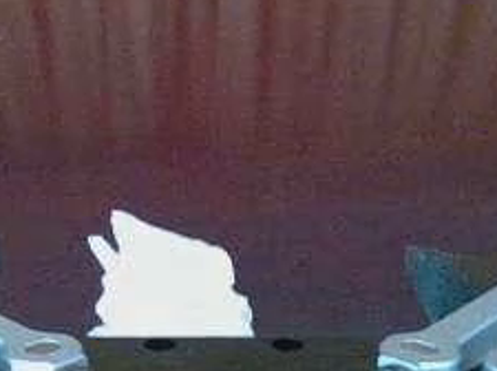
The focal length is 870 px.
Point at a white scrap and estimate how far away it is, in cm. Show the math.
Position in the image: (164, 277)
Edges: (102, 273), (235, 273)
Apparent span = 235 - 102 = 133 px
Actual span ≈ 3.8 cm
Depth = focal length · actual span / apparent span = 870 · 3.8 / 133 = 24.9 cm
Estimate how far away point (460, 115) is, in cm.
31.4
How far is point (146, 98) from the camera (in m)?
0.326
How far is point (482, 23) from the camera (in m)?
0.371
